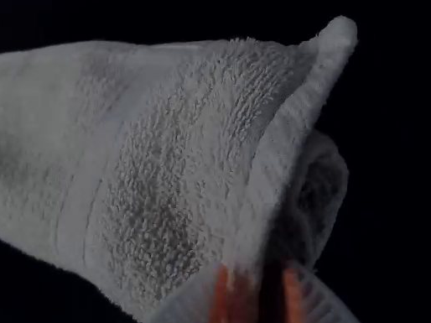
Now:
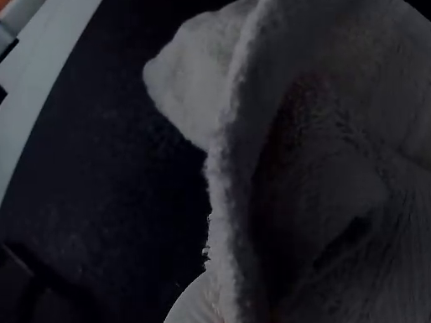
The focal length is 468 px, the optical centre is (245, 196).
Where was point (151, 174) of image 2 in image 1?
out of view
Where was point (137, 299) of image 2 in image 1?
out of view
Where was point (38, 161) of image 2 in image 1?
out of view
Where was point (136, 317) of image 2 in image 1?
out of view
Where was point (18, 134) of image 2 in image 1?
out of view
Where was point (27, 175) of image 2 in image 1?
out of view
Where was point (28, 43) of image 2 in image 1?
out of view
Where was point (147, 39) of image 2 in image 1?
out of view
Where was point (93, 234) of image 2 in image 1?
out of view
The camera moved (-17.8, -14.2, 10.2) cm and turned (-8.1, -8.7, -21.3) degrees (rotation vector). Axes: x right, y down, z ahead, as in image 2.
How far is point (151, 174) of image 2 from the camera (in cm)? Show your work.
Match in image 1: out of view, so can't triangulate
Estimated depth ≈ 30.8 cm
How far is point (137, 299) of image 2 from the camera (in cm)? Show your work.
Match in image 1: out of view, so can't triangulate
Estimated depth ≈ 28.8 cm
